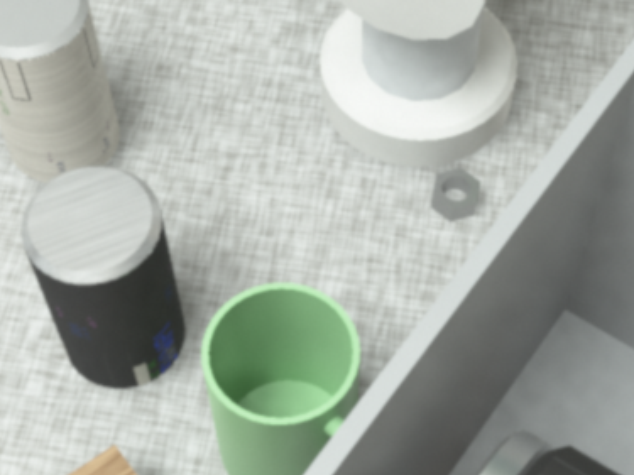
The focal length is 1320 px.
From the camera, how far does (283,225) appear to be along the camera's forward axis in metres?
0.759

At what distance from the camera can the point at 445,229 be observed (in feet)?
2.482

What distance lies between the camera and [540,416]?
691 millimetres

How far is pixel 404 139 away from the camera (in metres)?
0.753

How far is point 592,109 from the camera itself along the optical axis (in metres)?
0.526

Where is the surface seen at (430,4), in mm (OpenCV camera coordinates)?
(57, -117, 666)

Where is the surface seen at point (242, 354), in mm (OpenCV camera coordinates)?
(-37, 58, 659)

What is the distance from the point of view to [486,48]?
30.74 inches

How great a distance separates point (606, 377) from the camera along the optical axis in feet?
2.306

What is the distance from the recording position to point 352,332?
60.6cm

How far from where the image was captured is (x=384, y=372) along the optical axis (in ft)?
1.530
